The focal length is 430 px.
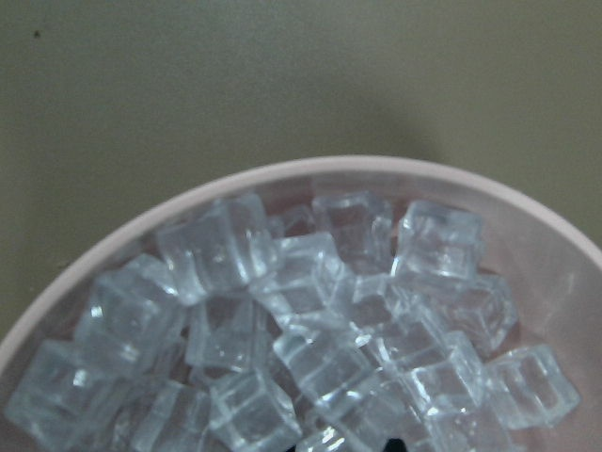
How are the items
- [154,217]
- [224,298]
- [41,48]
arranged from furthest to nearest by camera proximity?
[41,48]
[224,298]
[154,217]

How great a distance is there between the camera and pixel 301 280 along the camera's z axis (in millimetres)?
134

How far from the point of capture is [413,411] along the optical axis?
0.158 m

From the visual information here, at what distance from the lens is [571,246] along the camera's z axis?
0.116 m

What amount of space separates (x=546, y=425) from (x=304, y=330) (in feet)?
0.323

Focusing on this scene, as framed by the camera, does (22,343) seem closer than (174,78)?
Yes

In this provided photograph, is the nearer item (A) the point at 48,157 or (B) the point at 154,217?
(B) the point at 154,217

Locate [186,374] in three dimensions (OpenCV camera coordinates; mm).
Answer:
(-38, 50, 145)

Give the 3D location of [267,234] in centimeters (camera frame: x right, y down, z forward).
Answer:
(-1.0, 0.3, 12.4)

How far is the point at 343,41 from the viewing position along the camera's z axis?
0.195m

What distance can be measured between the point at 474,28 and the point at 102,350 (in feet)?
0.662

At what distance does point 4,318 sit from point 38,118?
0.089 meters

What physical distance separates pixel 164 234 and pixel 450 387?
0.116 meters

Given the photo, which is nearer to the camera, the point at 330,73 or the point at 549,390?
the point at 549,390

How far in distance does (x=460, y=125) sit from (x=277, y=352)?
0.455 feet

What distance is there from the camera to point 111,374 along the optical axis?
119mm

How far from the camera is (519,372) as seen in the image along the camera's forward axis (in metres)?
0.162

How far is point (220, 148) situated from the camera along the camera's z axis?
0.193 m

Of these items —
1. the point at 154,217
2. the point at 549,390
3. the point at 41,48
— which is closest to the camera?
the point at 154,217

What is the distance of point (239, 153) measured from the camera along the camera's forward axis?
0.639 feet

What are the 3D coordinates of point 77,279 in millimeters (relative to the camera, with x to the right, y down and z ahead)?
(-50, 12, 97)

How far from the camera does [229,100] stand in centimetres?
19.1

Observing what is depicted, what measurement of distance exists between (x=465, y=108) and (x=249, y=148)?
4.07 inches
